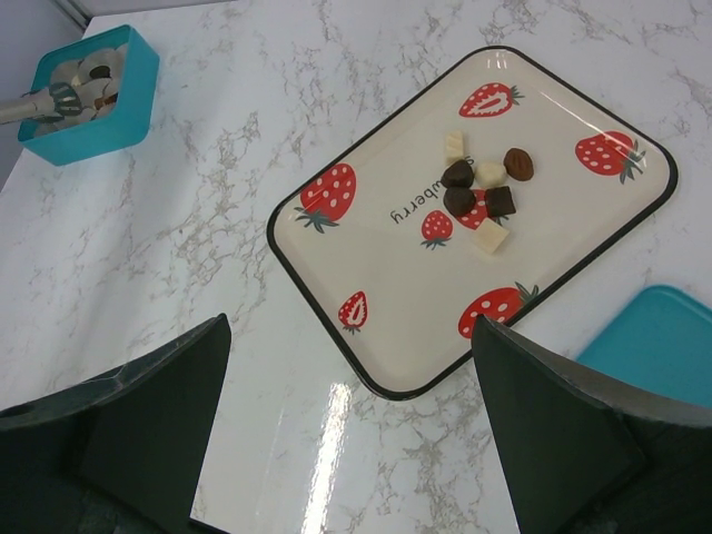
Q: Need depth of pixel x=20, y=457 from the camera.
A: Approximately 58 millimetres.
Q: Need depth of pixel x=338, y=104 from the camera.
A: Approximately 553 millimetres.
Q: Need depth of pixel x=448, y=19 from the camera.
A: Approximately 551 millimetres.
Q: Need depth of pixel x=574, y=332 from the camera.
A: Approximately 381 millimetres.
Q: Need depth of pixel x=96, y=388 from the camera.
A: Approximately 87 millimetres.
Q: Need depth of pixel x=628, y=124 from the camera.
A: Approximately 420 millimetres.
